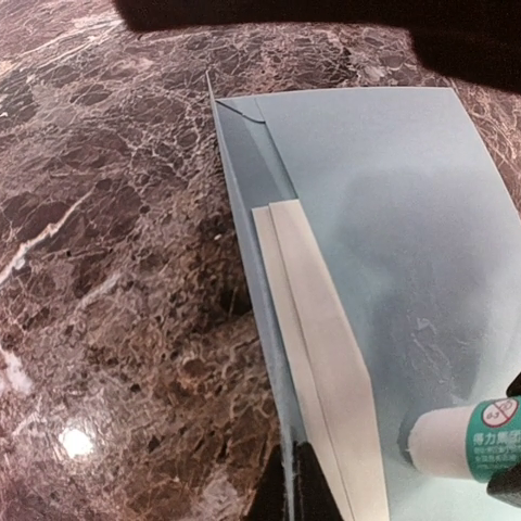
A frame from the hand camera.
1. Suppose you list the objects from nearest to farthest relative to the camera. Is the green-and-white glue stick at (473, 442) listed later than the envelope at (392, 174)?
no
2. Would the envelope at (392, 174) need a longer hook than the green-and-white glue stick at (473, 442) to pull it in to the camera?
yes
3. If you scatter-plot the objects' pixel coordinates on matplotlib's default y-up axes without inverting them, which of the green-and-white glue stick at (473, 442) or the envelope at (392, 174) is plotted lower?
the envelope
